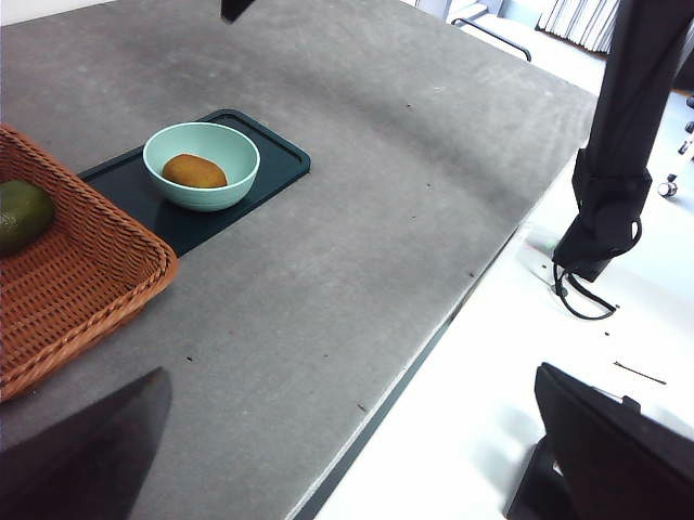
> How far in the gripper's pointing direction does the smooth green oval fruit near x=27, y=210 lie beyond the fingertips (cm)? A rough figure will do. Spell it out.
Thirty-three centimetres.
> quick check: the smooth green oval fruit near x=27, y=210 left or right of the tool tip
Left.
